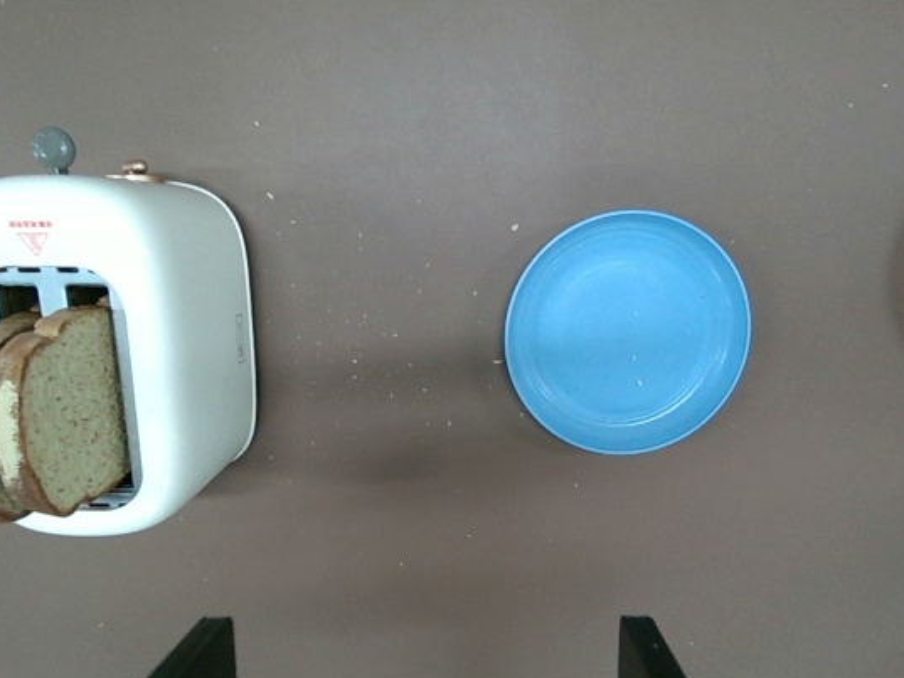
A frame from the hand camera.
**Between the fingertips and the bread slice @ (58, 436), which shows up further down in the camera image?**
the fingertips

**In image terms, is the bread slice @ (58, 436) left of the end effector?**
yes

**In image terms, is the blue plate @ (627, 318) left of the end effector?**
no

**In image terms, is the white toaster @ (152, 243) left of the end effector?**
yes

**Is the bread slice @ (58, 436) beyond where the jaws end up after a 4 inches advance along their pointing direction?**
yes

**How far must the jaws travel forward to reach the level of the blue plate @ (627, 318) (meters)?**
0.383 meters

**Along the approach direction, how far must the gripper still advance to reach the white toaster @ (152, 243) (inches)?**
9.0 inches

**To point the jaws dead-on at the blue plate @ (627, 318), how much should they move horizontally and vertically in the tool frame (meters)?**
right by 0.139 meters, up by 0.083 meters

